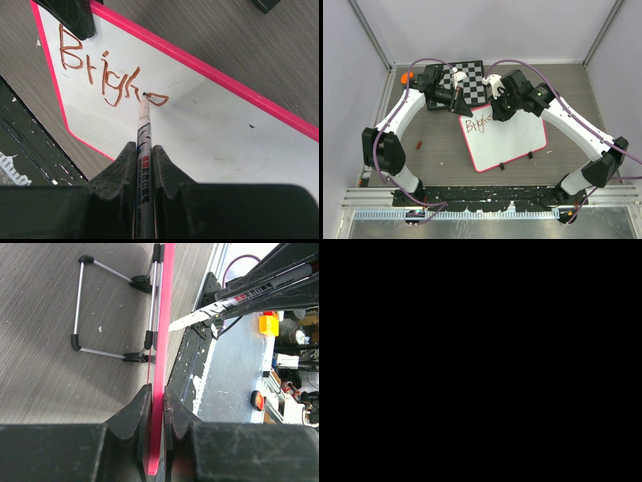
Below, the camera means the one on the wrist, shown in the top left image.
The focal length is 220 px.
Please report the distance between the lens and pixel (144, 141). About 141 millimetres from the camera.
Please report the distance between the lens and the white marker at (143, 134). About 145 millimetres from the camera.
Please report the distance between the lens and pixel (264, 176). About 195 millimetres from the camera.
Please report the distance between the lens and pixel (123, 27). About 135 millimetres from the camera.
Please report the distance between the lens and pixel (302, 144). About 144 millimetres from the camera.
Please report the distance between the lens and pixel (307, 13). About 331 millimetres from the camera.
